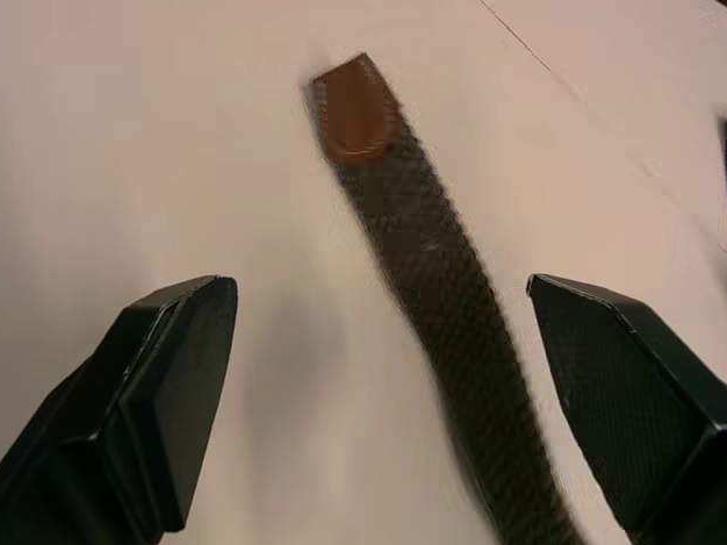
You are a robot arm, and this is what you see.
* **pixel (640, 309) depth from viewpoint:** 72 millimetres.
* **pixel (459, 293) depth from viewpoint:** 165 millimetres.
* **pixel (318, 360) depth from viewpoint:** 145 millimetres.
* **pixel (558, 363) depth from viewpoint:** 90 millimetres.
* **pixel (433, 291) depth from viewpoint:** 163 millimetres.
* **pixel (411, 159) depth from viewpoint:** 179 millimetres.
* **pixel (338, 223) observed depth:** 164 millimetres.
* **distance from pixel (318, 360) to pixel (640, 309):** 96 millimetres.
